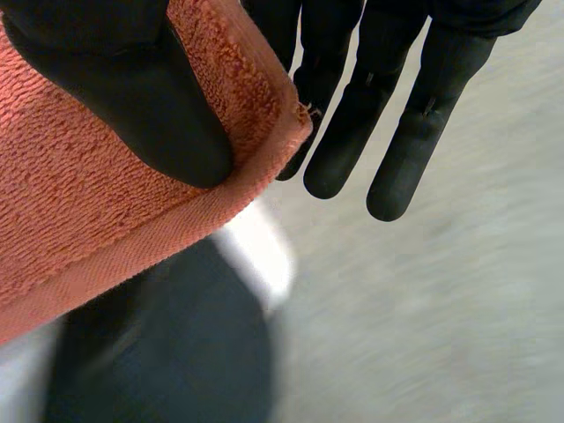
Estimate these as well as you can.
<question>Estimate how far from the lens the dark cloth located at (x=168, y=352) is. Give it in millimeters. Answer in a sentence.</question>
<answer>Relative to the camera, the dark cloth located at (x=168, y=352) sits at a depth of 249 mm.</answer>
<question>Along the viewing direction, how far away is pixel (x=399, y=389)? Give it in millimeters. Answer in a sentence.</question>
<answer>Pixel (x=399, y=389) has a depth from the camera of 714 mm.</answer>
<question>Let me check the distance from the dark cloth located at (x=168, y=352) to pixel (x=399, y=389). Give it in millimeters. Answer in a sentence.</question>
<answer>From the dark cloth located at (x=168, y=352) to pixel (x=399, y=389) it is 631 mm.</answer>
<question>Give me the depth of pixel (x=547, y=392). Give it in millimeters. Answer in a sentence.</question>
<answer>The depth of pixel (x=547, y=392) is 633 mm.</answer>
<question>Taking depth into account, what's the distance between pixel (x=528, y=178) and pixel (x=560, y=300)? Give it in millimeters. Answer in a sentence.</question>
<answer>In the real scene, pixel (x=528, y=178) and pixel (x=560, y=300) are separated by 222 mm, point to point.</answer>
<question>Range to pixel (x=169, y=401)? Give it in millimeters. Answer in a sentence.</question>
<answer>Looking through the camera, pixel (x=169, y=401) is about 233 mm away.</answer>
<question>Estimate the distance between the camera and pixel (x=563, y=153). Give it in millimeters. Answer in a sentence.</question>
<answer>The scene depth at pixel (x=563, y=153) is 496 mm.</answer>
